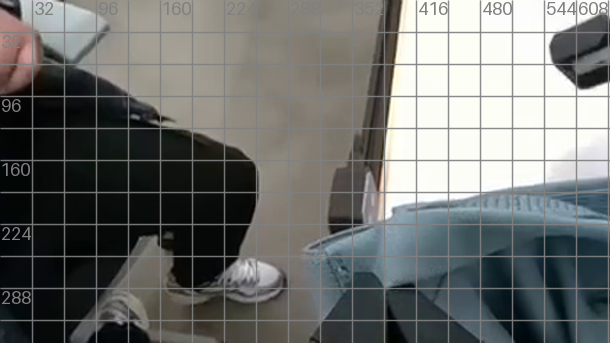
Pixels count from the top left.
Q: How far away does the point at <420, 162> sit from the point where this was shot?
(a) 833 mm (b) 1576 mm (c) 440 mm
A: c
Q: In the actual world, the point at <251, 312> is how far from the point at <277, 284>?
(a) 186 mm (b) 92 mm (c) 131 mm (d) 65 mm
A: b
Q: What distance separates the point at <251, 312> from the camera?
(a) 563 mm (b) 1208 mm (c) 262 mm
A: b
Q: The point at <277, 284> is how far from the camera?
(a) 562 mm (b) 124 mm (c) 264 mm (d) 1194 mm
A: d
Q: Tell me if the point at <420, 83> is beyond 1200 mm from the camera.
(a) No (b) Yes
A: a
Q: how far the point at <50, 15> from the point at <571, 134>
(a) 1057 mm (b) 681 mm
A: b
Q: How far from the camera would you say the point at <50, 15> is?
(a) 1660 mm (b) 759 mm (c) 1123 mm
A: b
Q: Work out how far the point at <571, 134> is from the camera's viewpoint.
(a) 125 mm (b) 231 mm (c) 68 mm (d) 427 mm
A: d
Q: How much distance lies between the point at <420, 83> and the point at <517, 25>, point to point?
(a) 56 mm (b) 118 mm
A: b
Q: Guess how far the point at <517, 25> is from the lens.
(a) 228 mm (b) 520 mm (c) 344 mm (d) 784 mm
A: b
